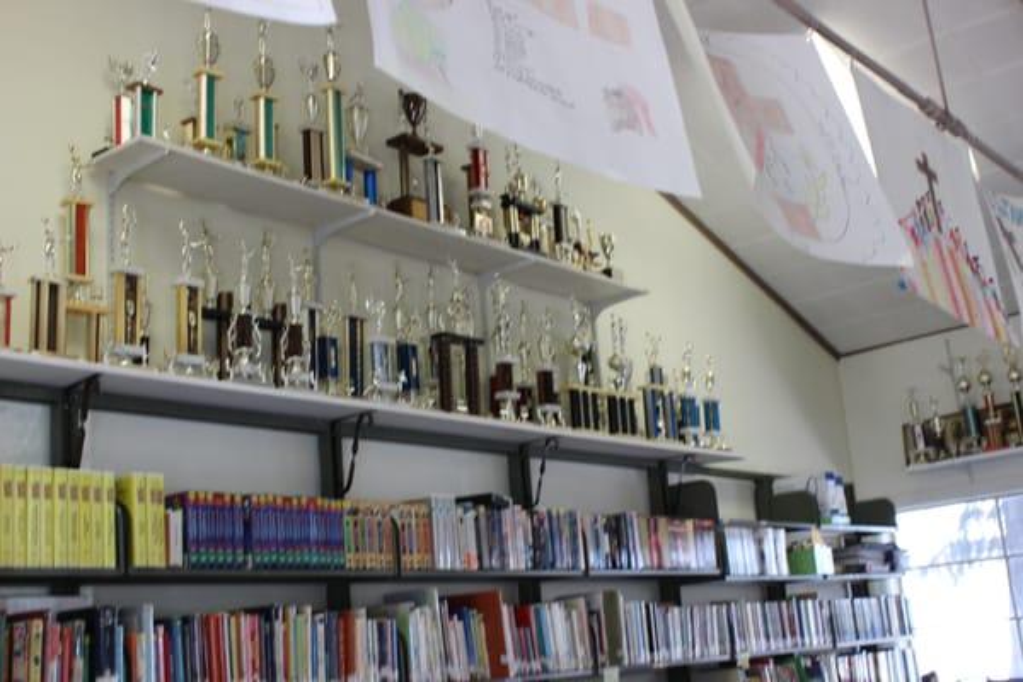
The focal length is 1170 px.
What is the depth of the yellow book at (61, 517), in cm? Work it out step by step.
Opposite edges: (61, 468), (61, 567)
Real size ≈ 23.5 cm
Size in the image = 567 - 468 = 99 px
Distance = focal length * real size / size in the image = 1170 * 23.5 / 99 = 277.7 cm
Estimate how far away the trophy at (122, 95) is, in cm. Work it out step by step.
Opposite edges: (117, 58), (117, 146)
Real size ≈ 25.4 cm
Size in the image = 146 - 58 = 88 px
Distance = focal length * real size / size in the image = 1170 * 25.4 / 88 = 337.7 cm
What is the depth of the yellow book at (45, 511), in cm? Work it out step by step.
Opposite edges: (45, 468), (45, 567)
Real size ≈ 23.2 cm
Size in the image = 567 - 468 = 99 px
Distance = focal length * real size / size in the image = 1170 * 23.2 / 99 = 274.2 cm
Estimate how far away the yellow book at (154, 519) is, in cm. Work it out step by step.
Opposite edges: (154, 473), (158, 567)
Real size ≈ 23.7 cm
Size in the image = sqrt((158 - 154)^2 + (567 - 473)^2) = 94 px
Distance = focal length * real size / size in the image = 1170 * 23.7 / 94 = 295.0 cm
